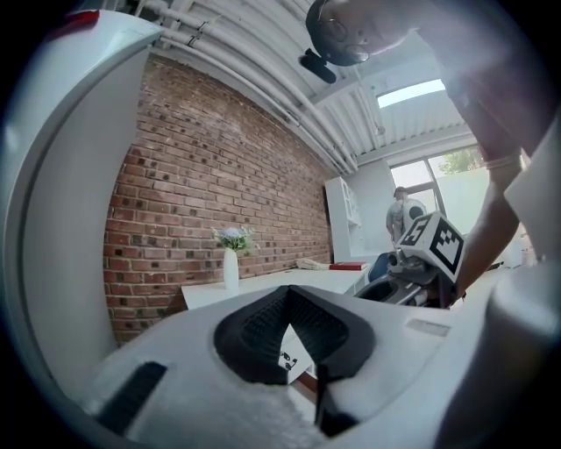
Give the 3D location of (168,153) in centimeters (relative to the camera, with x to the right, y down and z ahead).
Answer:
(-66.2, -40.4, 58.3)

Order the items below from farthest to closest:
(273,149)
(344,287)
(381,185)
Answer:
(381,185)
(273,149)
(344,287)

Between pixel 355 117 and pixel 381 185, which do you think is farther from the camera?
pixel 381 185

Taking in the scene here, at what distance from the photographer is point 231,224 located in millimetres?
835

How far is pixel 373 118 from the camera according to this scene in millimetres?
1599

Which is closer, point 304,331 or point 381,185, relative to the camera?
point 304,331

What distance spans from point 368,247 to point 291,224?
1.963 meters

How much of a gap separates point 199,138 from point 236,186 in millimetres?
425

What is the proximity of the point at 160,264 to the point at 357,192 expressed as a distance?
10.336ft

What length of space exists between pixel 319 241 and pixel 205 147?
151.6cm

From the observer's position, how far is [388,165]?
2.328 metres

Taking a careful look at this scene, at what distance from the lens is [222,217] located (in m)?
0.796

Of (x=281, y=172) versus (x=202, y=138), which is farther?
(x=281, y=172)

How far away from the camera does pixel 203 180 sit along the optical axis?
736 millimetres

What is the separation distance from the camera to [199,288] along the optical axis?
0.565 m

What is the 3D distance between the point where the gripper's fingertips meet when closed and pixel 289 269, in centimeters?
107.9

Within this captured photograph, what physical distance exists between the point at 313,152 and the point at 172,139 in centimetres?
196.8

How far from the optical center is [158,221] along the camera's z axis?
526 mm

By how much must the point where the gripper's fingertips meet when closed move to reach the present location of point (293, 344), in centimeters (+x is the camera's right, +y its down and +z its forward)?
(2.6, 32.3, 21.6)

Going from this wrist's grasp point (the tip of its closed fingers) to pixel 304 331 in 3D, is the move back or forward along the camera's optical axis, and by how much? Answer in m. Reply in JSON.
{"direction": "back", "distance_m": 0.025}

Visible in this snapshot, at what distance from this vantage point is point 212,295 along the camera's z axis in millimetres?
492

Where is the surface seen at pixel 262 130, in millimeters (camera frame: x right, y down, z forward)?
(-204, -963, 1207)

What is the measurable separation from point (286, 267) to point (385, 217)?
2286 mm

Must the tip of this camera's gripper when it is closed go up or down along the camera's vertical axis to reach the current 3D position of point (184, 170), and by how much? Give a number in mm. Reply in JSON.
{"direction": "up", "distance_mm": 363}

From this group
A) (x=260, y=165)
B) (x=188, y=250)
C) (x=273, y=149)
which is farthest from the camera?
(x=273, y=149)

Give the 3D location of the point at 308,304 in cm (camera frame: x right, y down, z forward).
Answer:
(1.8, 5.7, 8.4)

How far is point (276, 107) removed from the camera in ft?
4.036
